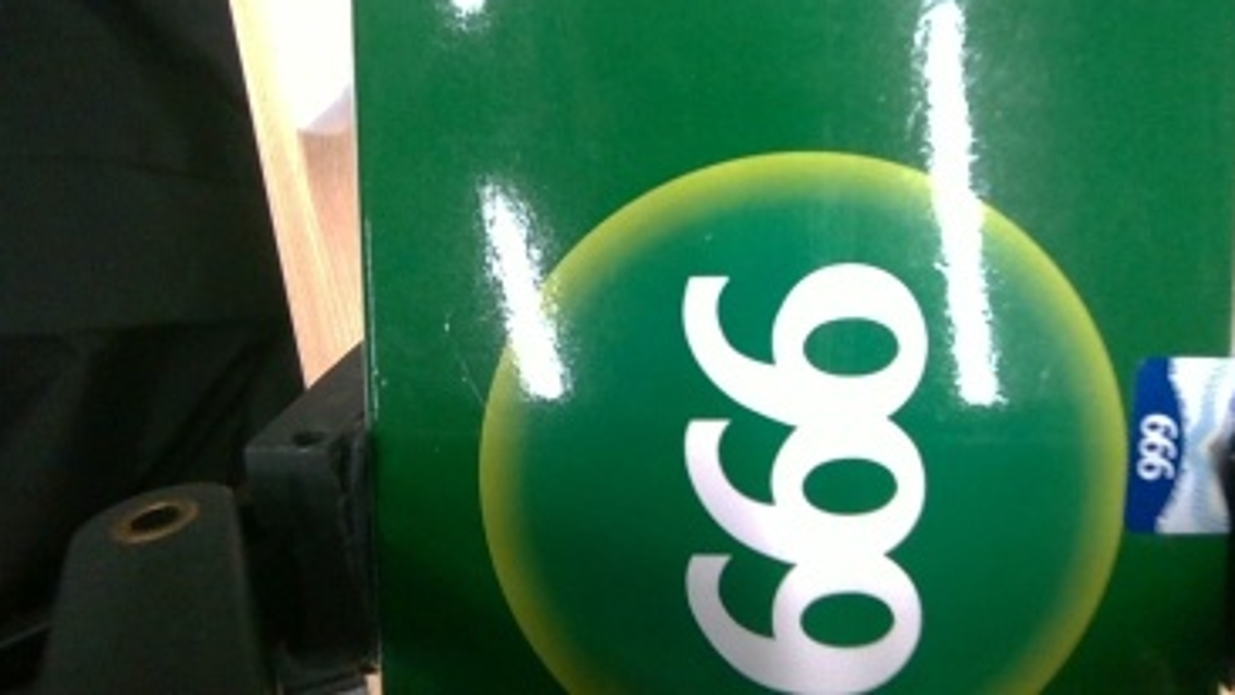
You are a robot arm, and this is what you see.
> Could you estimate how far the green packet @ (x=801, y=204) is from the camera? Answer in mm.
Measured from the camera, the green packet @ (x=801, y=204) is 63mm away.
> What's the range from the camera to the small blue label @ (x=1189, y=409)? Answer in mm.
In camera coordinates, the small blue label @ (x=1189, y=409) has a depth of 66mm.
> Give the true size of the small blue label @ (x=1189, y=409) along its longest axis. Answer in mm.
In real life, the small blue label @ (x=1189, y=409) is about 16mm long.
